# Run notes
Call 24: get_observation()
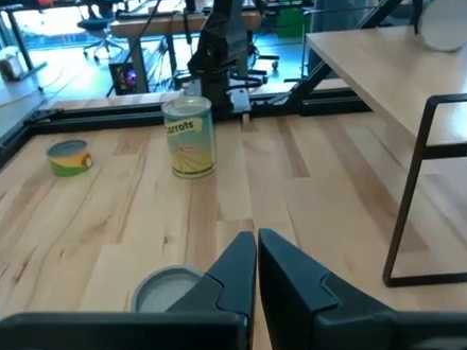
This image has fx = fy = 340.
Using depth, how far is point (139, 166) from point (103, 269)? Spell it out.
twenty-one centimetres
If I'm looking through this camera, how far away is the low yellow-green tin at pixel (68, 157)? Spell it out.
fifty-one centimetres
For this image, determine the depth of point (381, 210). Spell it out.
forty-one centimetres
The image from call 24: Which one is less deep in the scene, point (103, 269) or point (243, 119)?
point (103, 269)
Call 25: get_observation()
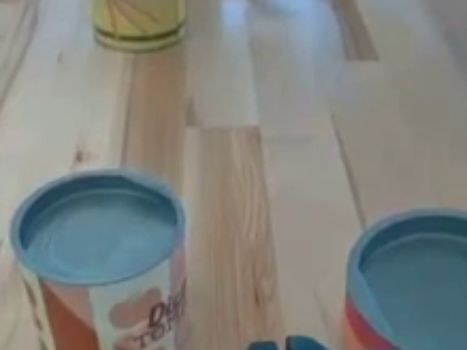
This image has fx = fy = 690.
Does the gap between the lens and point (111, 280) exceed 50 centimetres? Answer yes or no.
no
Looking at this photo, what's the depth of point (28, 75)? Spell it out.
forty-six centimetres
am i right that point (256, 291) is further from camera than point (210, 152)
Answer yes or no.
no
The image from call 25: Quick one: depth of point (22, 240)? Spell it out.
twenty-five centimetres
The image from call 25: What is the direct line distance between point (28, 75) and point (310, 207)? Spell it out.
twenty-two centimetres
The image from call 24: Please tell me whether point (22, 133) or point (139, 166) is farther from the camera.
point (22, 133)
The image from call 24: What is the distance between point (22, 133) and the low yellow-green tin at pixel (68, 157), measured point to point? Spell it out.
nineteen centimetres
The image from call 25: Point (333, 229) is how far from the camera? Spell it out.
thirty-four centimetres
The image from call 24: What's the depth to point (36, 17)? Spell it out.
three hundred ninety-three centimetres
